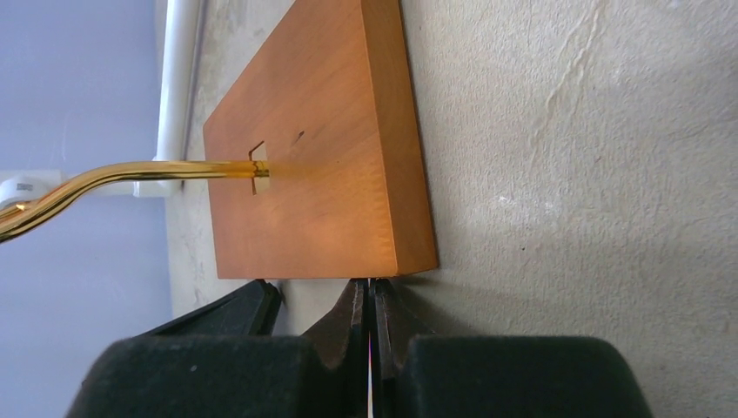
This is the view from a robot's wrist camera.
Input: Could you work out the distance between the spot at pixel x=117, y=262 and the spot at pixel x=575, y=189? Report lengths in cm. Answer in JSON.
Output: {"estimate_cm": 64.9}
Input: Does the spot at pixel x=609, y=70 sit beyond the 3.7 centimetres mark from the camera? Answer in JSON.
Output: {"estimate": true}
Input: Which of these two is further from the camera: the spot at pixel x=522, y=259, the spot at pixel x=126, y=316? Answer in JSON.
Output: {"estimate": "spot at pixel x=126, y=316"}
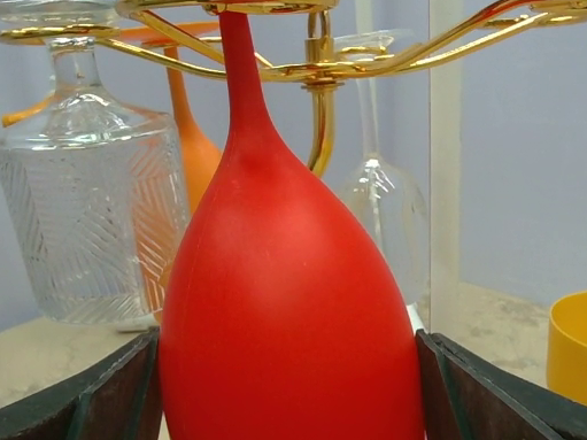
Input: Could you work out the distance between the spot at pixel x=118, y=314 and the spot at pixel x=371, y=265? Report lengths in cm. Answer in JSON.
Output: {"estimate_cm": 11.5}
Input: Does the spot at pixel x=480, y=306 sit beyond the 27 centimetres mark from the camera? Answer in JSON.
Output: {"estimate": true}
Input: Which of these two is further from the camera: the spot at pixel x=514, y=276, the spot at pixel x=52, y=148? Answer in JSON.
Output: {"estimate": "spot at pixel x=514, y=276"}
